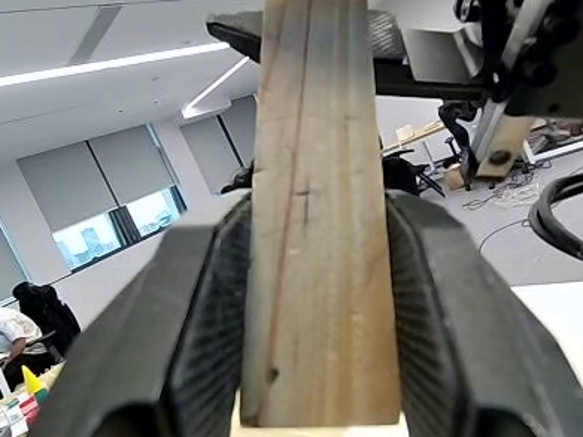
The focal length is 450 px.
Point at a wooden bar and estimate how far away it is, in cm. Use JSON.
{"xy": [318, 66], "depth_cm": 10.8}
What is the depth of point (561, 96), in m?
0.14
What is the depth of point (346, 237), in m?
0.09
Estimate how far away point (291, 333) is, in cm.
8.0
